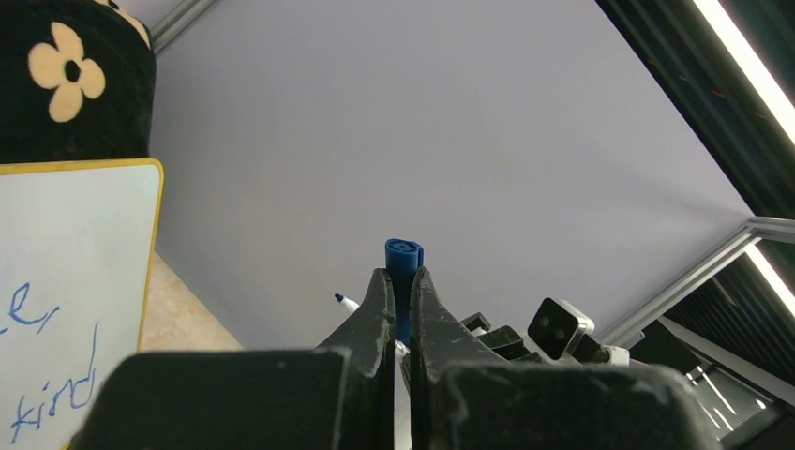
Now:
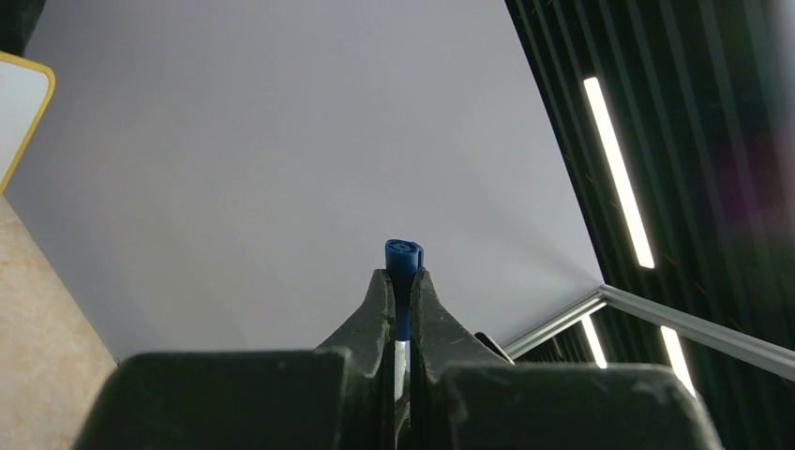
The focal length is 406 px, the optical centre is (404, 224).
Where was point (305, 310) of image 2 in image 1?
hidden
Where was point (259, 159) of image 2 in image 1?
[345, 179]
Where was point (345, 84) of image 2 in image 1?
[404, 85]
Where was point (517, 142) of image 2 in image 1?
[600, 85]
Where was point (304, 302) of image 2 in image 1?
hidden
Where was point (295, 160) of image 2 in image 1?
[377, 171]
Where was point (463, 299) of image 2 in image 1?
[580, 267]
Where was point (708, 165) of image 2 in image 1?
out of view
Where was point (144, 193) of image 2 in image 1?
[261, 234]
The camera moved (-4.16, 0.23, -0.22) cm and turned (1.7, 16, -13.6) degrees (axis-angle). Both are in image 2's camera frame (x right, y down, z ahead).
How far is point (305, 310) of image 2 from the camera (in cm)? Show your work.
In image 1: hidden, so can't triangulate
Depth by eye ≈ 80.0 cm
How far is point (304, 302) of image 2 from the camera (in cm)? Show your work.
In image 1: hidden, so can't triangulate
Depth by eye ≈ 79.8 cm
